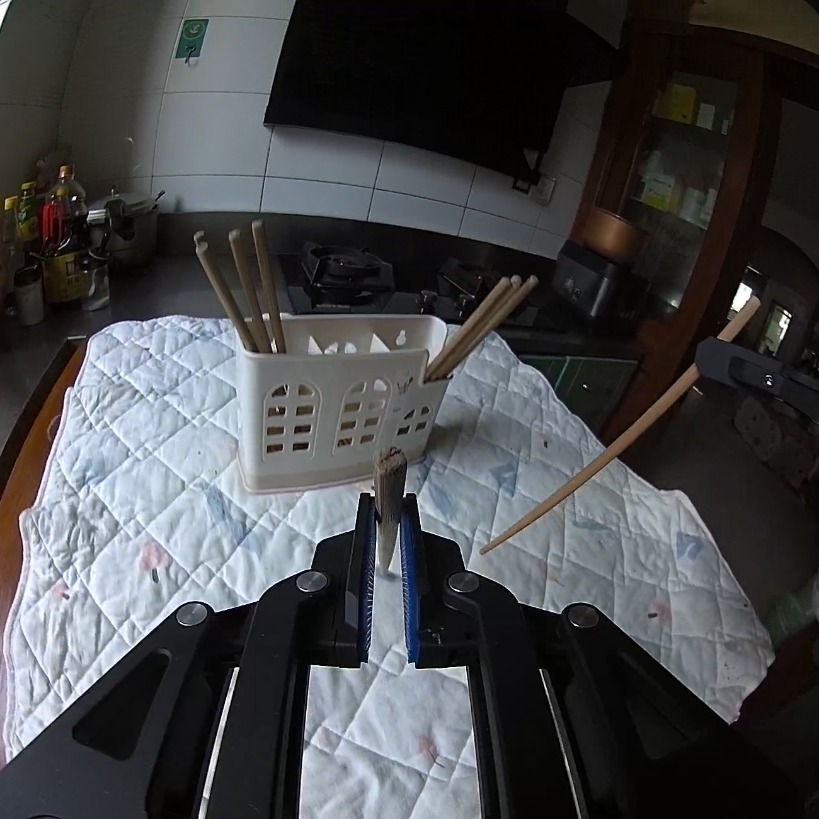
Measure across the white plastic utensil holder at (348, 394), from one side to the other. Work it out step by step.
Actual size ~ 15.3 cm
Opposite edges: (341, 315), (345, 482)
Apparent size = sqrt((345 - 341)**2 + (482 - 315)**2) = 167 px
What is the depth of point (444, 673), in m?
0.227
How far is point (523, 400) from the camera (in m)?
0.566
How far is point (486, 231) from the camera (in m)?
1.232
